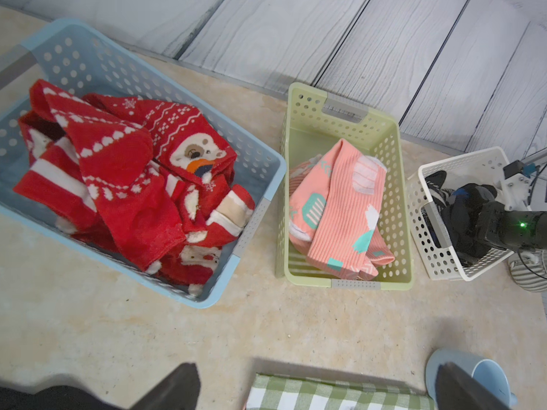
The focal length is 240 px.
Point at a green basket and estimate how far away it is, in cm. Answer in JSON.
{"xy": [324, 118], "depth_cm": 43.9}
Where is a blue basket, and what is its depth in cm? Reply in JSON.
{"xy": [83, 62], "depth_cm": 31.2}
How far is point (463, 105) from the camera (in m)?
0.527
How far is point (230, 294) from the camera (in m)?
0.347
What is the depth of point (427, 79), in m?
0.467
